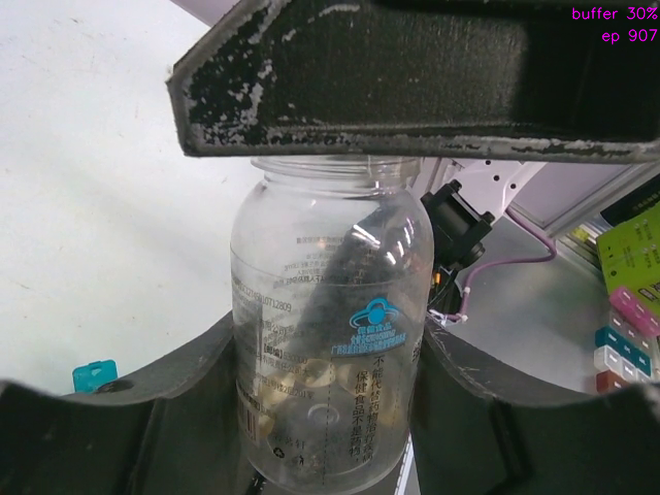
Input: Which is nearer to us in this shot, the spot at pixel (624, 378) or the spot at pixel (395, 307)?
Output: the spot at pixel (395, 307)
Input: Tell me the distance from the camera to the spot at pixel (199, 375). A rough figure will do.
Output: around 85 mm
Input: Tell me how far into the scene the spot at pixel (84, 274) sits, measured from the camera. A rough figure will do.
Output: around 370 mm
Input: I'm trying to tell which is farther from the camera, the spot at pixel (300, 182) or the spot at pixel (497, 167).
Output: the spot at pixel (497, 167)
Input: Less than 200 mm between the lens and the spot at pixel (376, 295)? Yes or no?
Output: yes
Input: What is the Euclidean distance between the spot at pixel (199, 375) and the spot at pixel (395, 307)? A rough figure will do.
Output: around 45 mm
